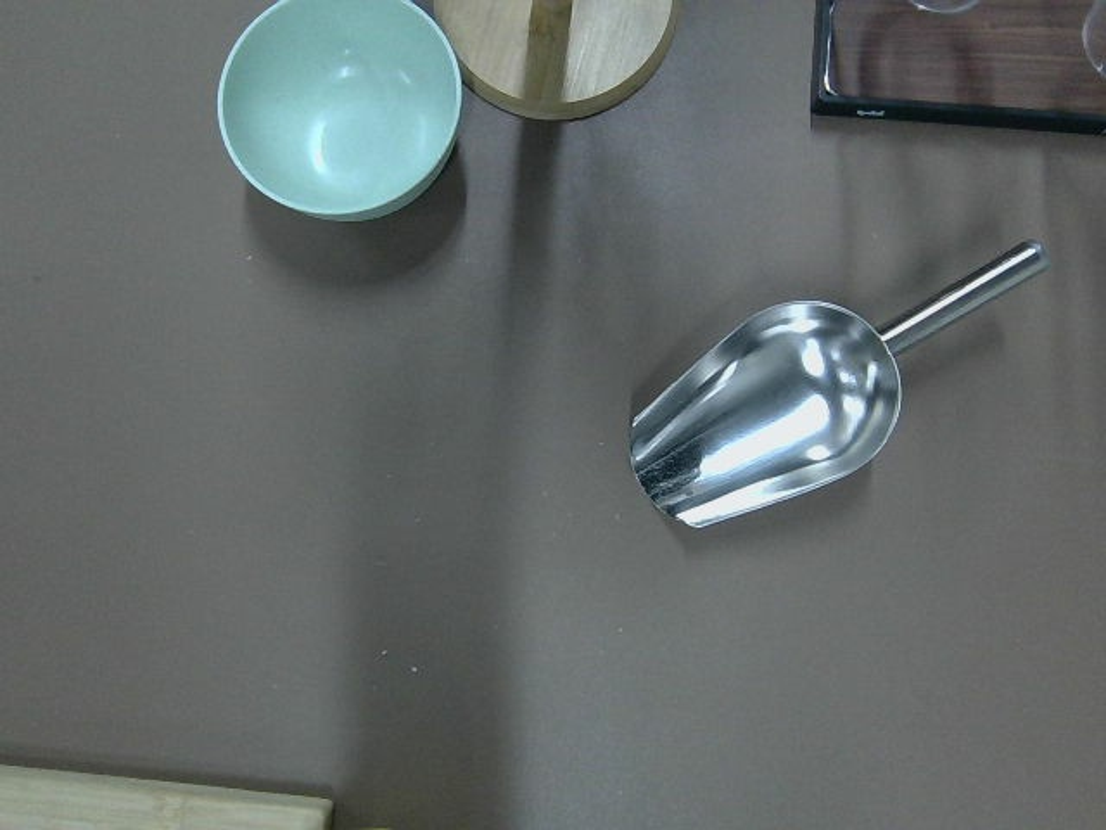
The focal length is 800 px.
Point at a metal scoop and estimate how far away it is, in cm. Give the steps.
Position in the image: (768, 415)
Edge pixels: (815, 302), (876, 454)
Span in pixels = sqrt((876 - 815)**2 + (454 - 302)**2) = 164 px
Real span ~ 8.7 cm
Distance = focal length * real span / span in pixels = 800 * 8.7 / 164 = 42.4 cm
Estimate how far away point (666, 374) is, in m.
0.467
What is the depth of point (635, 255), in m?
0.477
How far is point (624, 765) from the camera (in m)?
0.438
